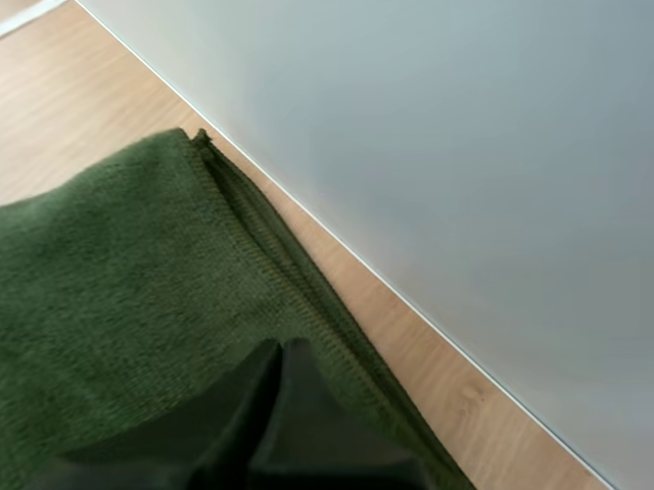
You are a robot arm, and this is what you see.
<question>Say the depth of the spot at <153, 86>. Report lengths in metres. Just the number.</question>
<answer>0.222</answer>
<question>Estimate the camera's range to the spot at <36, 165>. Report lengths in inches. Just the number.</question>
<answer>8.0</answer>
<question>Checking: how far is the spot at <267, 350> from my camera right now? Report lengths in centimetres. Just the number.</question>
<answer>10.2</answer>
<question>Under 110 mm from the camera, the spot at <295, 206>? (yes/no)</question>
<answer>No</answer>
